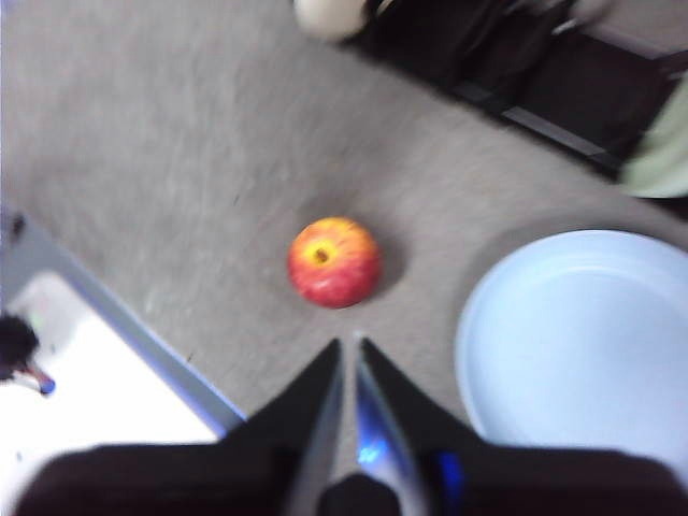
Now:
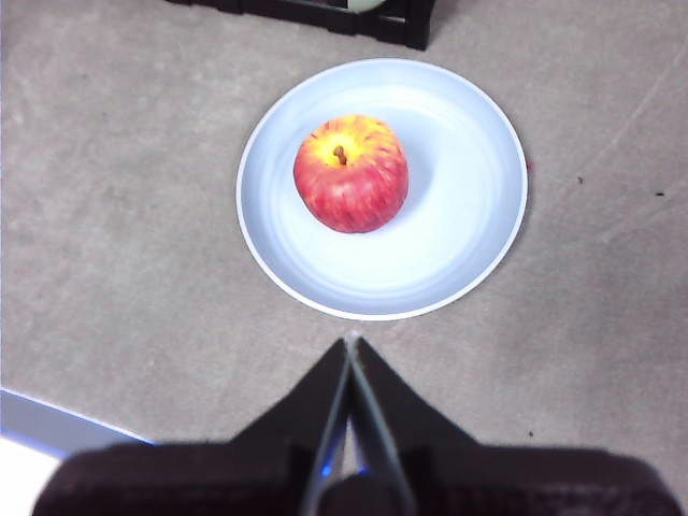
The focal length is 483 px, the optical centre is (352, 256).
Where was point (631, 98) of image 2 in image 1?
out of view
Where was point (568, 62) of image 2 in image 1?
out of view
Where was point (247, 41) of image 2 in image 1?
[514, 152]
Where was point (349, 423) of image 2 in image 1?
on the gripper
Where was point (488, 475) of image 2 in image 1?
on the gripper
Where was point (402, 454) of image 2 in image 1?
on the gripper
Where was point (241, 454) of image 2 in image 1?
on the gripper
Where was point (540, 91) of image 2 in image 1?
out of view
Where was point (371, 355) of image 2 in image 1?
on the gripper
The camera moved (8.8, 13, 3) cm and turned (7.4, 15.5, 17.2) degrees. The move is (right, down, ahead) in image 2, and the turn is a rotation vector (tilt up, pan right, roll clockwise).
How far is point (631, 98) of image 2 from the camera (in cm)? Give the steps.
Same point in image 1: out of view, so can't triangulate
Depth by eye ≈ 36.0 cm
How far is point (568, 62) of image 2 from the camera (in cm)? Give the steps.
Same point in image 1: out of view, so can't triangulate
Depth by eye ≈ 37.6 cm
